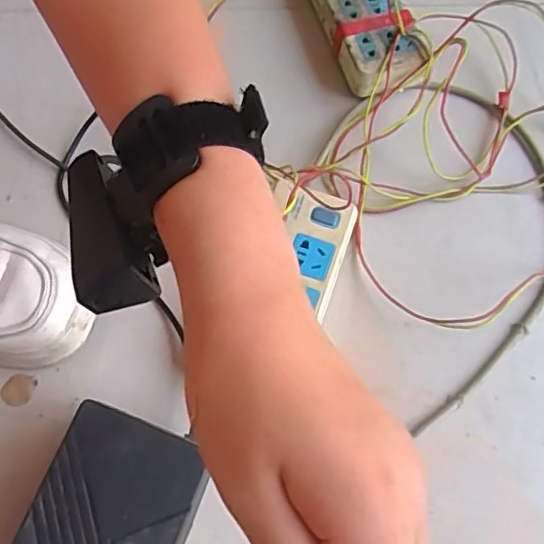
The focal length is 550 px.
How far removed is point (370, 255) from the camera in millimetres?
491

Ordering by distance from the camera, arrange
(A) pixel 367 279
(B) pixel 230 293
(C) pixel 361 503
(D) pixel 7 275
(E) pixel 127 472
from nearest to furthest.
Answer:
(C) pixel 361 503, (B) pixel 230 293, (E) pixel 127 472, (D) pixel 7 275, (A) pixel 367 279

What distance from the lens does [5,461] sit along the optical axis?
1.363 ft

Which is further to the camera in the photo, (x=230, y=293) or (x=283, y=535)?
(x=230, y=293)

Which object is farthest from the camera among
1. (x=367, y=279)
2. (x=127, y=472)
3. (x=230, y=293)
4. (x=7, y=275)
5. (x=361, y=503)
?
(x=367, y=279)

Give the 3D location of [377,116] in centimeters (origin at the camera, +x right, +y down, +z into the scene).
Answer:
(10.5, -15.7, 55.2)

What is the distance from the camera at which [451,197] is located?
1.663 ft

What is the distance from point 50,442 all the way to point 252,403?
1.022ft

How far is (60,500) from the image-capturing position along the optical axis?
1.162 ft

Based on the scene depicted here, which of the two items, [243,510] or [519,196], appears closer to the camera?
[243,510]

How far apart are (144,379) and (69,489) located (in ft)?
0.342

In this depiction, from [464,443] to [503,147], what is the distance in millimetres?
272

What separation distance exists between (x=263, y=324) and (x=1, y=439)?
13.08 inches

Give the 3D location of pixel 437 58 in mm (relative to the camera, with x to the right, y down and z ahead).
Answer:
(155, -202, 519)

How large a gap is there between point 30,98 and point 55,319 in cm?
23.9

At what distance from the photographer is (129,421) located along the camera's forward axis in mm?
380

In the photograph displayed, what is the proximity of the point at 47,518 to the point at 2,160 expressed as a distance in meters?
0.315

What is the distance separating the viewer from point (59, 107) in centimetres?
50.8

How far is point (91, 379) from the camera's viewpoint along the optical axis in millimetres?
436

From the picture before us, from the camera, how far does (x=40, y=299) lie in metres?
0.402

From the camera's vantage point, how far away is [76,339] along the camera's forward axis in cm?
42.5

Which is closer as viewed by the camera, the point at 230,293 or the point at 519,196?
the point at 230,293

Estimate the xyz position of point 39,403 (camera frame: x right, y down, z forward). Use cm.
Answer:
(-18.2, 10.2, 43.0)
